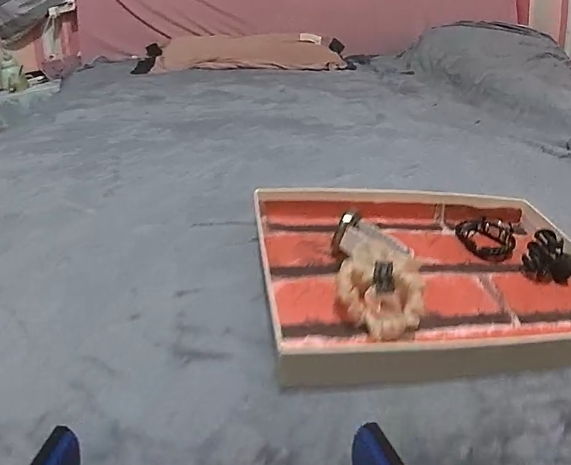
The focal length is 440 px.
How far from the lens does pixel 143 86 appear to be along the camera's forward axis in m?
1.159

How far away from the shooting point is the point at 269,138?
72.7 centimetres

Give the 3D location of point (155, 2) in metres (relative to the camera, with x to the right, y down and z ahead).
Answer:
(-0.498, -0.994, 1.649)

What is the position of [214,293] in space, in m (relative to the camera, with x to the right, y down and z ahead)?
(-0.056, 0.048, 0.347)

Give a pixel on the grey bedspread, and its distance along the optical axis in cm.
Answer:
(67,267), 37.1 cm

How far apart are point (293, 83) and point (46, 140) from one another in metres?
0.678

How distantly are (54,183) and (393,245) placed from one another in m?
0.450

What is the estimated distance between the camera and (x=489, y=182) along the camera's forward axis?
24.79 inches

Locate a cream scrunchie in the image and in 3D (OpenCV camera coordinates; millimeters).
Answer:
(381, 298), at (71, 47, 320)

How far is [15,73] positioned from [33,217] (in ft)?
5.677

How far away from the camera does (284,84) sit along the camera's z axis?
118.1 centimetres

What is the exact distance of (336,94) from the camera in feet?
3.559

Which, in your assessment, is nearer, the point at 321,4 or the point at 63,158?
the point at 63,158

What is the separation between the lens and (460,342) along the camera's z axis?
260 millimetres

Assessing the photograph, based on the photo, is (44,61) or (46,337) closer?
(46,337)

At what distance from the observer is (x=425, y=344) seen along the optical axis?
25.7 cm

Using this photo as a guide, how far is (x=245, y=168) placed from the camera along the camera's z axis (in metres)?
0.604

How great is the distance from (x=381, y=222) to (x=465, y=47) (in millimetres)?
1374

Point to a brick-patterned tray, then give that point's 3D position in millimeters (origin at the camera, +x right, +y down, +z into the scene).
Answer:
(463, 357), at (117, 74, 262)

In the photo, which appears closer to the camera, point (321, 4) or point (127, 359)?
point (127, 359)
